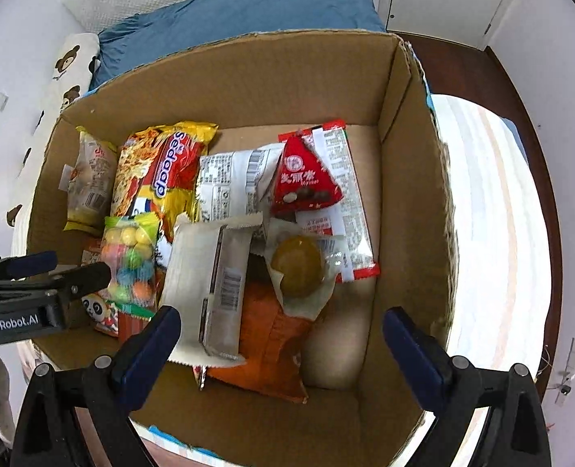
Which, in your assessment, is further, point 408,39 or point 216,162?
point 408,39

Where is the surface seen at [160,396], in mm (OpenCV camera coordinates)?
(-101, 130, 150)

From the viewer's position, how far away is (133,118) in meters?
0.210

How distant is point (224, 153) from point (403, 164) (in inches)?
5.74

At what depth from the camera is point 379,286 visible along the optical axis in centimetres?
19.7

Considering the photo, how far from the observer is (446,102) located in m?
0.215

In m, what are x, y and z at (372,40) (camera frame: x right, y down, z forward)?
(0.054, -0.123, 0.117)

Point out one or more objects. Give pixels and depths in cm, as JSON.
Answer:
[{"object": "red triangular pack", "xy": [302, 181], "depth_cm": 18.6}, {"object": "box", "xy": [416, 205], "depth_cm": 13.5}, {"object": "white bar", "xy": [208, 282], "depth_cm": 16.4}, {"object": "orange bag", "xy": [270, 348], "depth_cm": 17.2}]

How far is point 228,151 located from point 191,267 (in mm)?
131

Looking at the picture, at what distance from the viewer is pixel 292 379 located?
17.7 centimetres

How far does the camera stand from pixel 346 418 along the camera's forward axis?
152 mm

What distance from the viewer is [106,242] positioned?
7.96 inches

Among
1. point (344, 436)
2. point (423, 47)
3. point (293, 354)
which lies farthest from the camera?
point (423, 47)

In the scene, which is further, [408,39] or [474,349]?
[408,39]

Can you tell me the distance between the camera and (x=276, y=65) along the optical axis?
152 millimetres

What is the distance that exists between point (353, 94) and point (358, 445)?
26.4 centimetres

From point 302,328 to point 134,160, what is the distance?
0.769 ft

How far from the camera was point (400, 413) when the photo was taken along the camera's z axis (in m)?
0.102
